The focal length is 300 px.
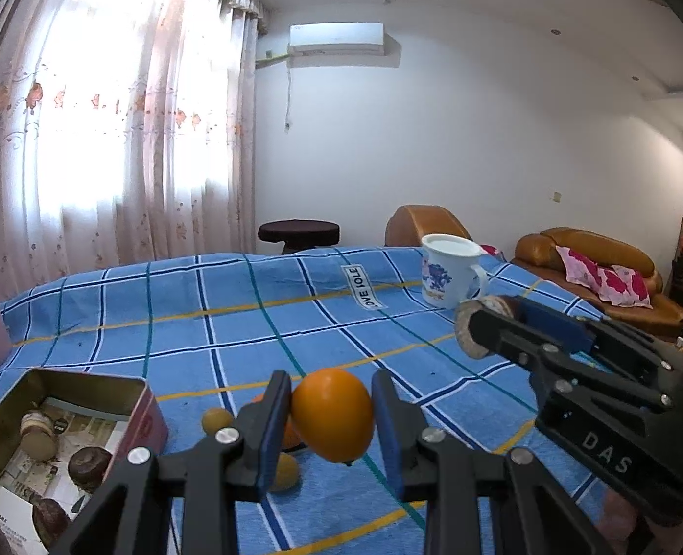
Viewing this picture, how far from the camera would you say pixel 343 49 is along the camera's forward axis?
201.2 centimetres

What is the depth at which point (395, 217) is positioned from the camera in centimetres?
184.6

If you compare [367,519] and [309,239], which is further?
[309,239]

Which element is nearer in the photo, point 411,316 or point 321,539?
point 321,539

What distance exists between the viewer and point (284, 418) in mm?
96

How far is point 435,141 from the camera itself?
227.1cm

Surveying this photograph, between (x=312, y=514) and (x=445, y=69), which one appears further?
(x=445, y=69)

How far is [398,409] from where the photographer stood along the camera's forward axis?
3.53 inches

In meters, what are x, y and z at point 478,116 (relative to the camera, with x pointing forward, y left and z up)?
(2.152, -1.193, 1.432)

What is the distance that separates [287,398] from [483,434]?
0.180 meters

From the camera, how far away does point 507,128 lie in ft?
7.033

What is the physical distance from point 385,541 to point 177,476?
0.132m

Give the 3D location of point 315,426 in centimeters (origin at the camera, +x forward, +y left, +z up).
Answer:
(10.2, 1.0, -5.6)

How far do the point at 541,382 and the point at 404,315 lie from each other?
32.5cm

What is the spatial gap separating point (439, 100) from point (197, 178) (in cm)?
202.1

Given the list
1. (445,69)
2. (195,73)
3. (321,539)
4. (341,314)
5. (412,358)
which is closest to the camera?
(321,539)

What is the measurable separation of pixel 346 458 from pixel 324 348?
0.213m

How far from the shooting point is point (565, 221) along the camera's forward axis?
2.302 meters

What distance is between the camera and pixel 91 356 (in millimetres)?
250

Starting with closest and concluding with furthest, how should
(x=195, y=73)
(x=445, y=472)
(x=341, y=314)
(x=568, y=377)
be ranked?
(x=445, y=472)
(x=568, y=377)
(x=341, y=314)
(x=195, y=73)

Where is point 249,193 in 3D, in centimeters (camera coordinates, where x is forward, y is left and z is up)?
(231.5, 74.6, 70.4)

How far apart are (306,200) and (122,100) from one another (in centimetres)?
175.6

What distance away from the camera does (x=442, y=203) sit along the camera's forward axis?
242.7cm
